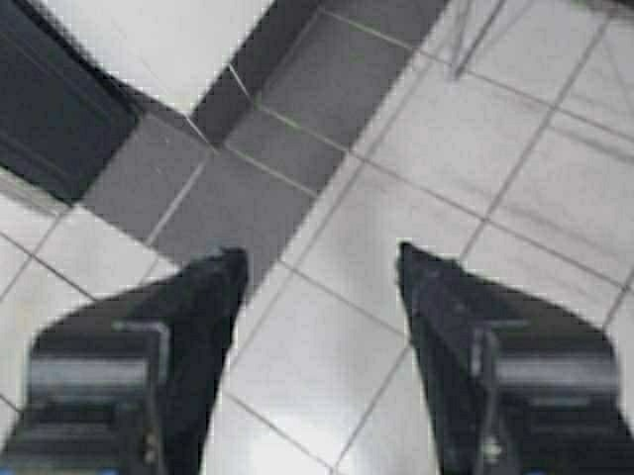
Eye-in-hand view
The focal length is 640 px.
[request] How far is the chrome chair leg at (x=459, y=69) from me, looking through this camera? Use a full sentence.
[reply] The z-distance from the camera to the chrome chair leg at (x=459, y=69) is 140 centimetres.
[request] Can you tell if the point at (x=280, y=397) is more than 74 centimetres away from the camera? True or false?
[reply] True
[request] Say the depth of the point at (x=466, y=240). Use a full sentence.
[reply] The range from the camera to the point at (x=466, y=240) is 127 centimetres.
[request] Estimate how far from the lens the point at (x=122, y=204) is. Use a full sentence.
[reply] Looking through the camera, the point at (x=122, y=204) is about 144 centimetres away.
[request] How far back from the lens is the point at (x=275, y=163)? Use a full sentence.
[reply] The range from the camera to the point at (x=275, y=163) is 140 centimetres.
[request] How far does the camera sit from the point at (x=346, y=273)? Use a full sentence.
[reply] The camera's distance to the point at (x=346, y=273) comes out to 129 centimetres.
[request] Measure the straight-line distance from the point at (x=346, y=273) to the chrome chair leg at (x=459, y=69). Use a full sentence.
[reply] As the crow flies, the point at (x=346, y=273) to the chrome chair leg at (x=459, y=69) is 52 centimetres.
